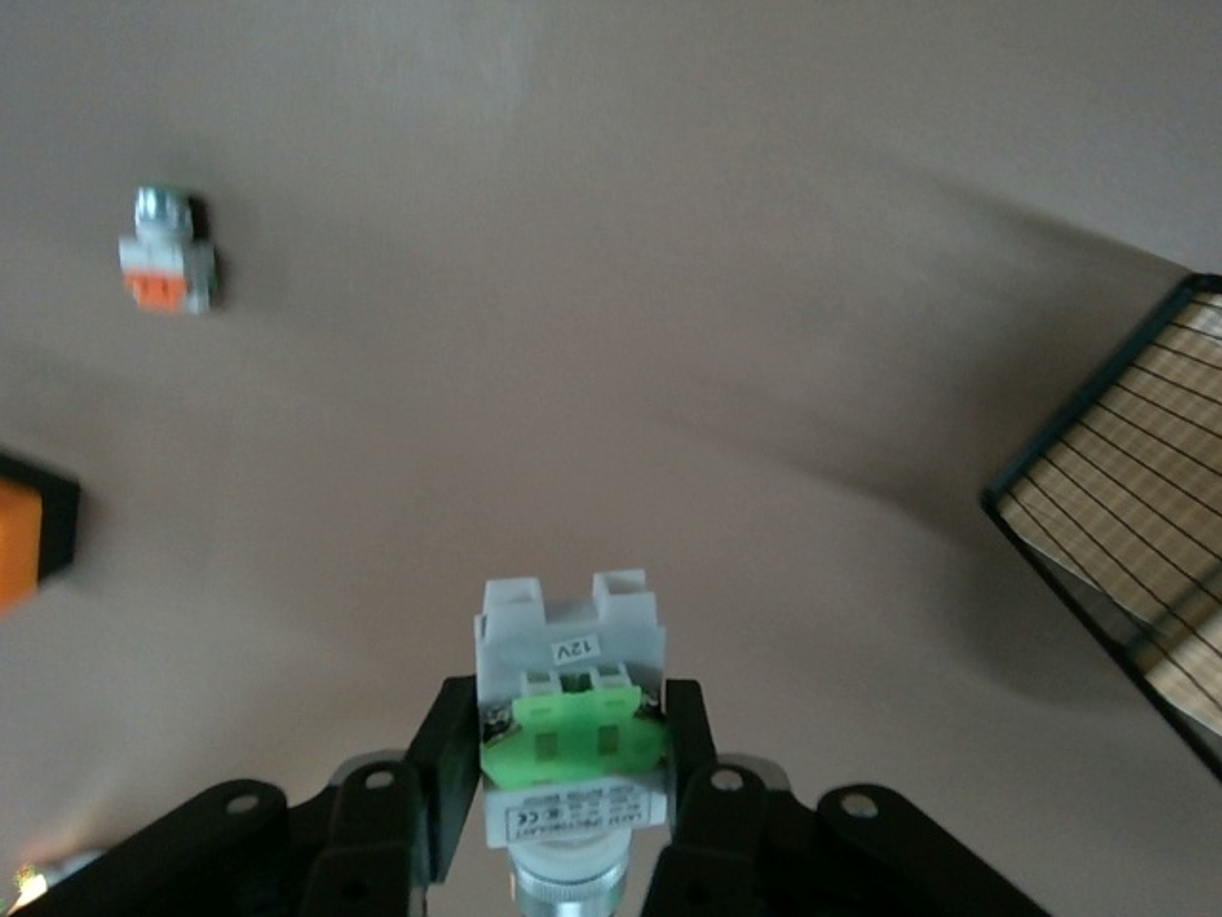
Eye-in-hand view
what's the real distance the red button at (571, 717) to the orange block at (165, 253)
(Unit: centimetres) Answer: Taking depth into account, the red button at (571, 717) and the orange block at (165, 253) are 38.7 cm apart.
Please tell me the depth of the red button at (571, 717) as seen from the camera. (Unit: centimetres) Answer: The distance from the camera to the red button at (571, 717) is 14.0 cm.
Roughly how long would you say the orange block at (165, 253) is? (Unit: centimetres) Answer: The true length of the orange block at (165, 253), not its pixel size, is 6.6 cm.
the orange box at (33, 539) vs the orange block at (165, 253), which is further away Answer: Between the orange box at (33, 539) and the orange block at (165, 253), the object deeper in the scene is the orange box.
